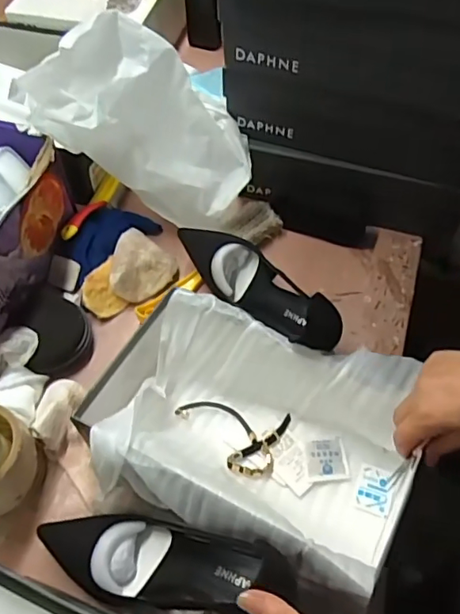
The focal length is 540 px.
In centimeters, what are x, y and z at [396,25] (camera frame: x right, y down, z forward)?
(15.3, -25.8, 50.2)

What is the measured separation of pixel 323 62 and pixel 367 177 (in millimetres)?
157

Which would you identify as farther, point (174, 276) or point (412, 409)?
point (174, 276)

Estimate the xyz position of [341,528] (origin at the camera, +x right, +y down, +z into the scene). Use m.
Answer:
(0.106, 0.211, 0.514)

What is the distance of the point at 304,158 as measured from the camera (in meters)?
0.671

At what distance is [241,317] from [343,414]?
13.8 cm

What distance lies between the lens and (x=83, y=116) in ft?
1.894

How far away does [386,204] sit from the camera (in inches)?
26.69

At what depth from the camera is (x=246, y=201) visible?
2.374ft

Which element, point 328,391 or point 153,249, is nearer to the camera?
point 328,391

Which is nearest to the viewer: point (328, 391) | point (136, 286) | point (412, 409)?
point (412, 409)

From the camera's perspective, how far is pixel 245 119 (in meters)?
0.664

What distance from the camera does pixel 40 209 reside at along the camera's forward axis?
62.9 centimetres

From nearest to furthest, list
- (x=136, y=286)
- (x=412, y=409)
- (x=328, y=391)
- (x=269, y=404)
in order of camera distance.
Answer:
(x=412, y=409) < (x=328, y=391) < (x=269, y=404) < (x=136, y=286)

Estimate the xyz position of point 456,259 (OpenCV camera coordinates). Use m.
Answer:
(0.429, -0.090, 1.030)

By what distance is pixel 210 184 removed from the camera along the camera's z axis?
2.173 feet

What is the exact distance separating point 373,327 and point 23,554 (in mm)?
442

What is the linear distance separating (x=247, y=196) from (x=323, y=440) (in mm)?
346

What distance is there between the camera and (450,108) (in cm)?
54.7

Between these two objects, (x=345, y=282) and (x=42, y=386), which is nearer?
(x=42, y=386)

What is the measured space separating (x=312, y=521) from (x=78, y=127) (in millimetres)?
467

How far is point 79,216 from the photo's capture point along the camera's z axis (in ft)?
2.261

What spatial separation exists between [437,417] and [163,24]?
78.6 cm
